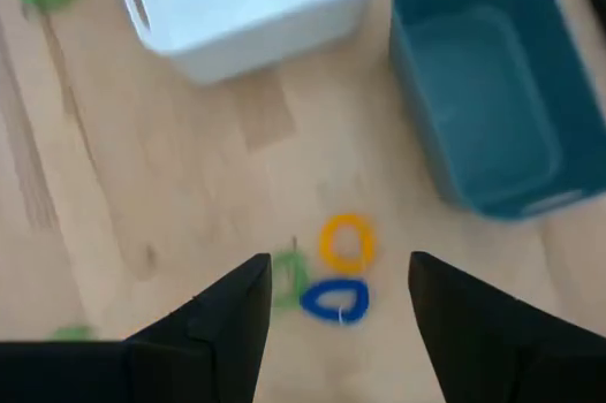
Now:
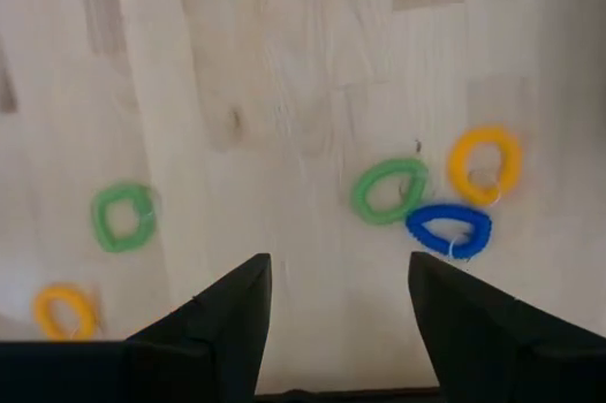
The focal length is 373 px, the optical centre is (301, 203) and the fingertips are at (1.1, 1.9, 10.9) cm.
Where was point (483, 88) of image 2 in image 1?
[330, 189]
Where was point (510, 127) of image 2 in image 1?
[358, 211]
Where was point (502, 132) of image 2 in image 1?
[354, 216]
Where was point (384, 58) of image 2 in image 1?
[252, 184]
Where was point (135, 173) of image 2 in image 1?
[75, 317]
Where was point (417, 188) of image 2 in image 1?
[302, 274]
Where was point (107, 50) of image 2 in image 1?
[44, 225]
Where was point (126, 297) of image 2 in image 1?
out of view
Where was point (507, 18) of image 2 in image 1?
[330, 140]
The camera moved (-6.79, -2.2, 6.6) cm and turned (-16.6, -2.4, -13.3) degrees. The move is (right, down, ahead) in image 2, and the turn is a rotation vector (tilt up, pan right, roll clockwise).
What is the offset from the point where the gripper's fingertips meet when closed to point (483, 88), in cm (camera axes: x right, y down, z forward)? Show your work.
Match in image 1: (330, 189)
Lens distortion: small
Corrected for the turn = (330, 189) rotated by (16.6, 2.4, 13.3) degrees = (363, 87)
Parallax in x = 363 - 483 = -120 px
Pixels from centre = 363 - 301 = 62 px
Depth = (focal length × move right - pixels from centre × move ahead) / parallax = (373 × (-6.79) - 62 × 6.6) / (-120) = (-2532.67 - 409.2) / (-120) = -2941.87 / (-120) = 24.5 cm
Right of the camera = (x - centre x) × depth / focal length = (483 - 301) × 24.5 / 373 = 12.0 cm
Down from the camera = (y - centre y) × depth / focal length = (88 - 203) × 24.5 / 373 = -7.6 cm
From the fingertips = (right, down, depth) - fingertips = (12.0, -7.6, 24.5) - (1.1, 1.9, 10.9) = (10.9, -9.5, 13.6) cm
Would closing now pinch that exact spot? no
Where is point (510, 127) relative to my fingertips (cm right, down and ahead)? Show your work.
Match in image 1: (358, 211)
Lens distortion: small
Corrected for the turn = (358, 211) rotated by (16.6, 2.4, 13.3) degrees = (385, 117)
Parallax in x = 385 - 510 = -125 px
Pixels from centre = 385 - 301 = 84 px
Depth = (focal length × move right - pixels from centre × move ahead) / parallax = (373 × (-6.79) - 84 × 6.6) / (-125) = (-2532.67 - 554.4) / (-125) = -3087.07 / (-125) = 24.7 cm
Right of the camera = (x - centre x) × depth / focal length = (510 - 301) × 24.7 / 373 = 13.8 cm
Down from the camera = (y - centre y) × depth / focal length = (127 - 203) × 24.7 / 373 = -5.0 cm
From the fingertips = (right, down, depth) - fingertips = (13.8, -5.0, 24.7) - (1.1, 1.9, 10.9) = (12.7, -6.9, 13.8) cm
Would closing now pinch that exact spot? no
